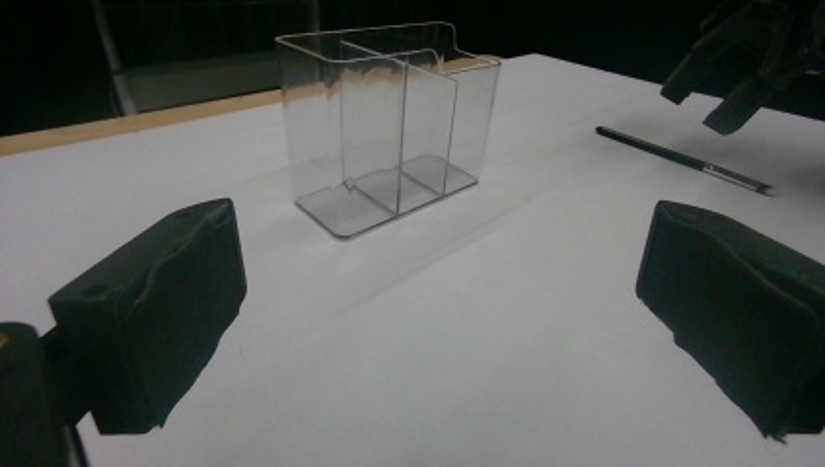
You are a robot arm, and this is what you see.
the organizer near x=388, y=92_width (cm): 13.1
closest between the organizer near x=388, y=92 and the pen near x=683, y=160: organizer
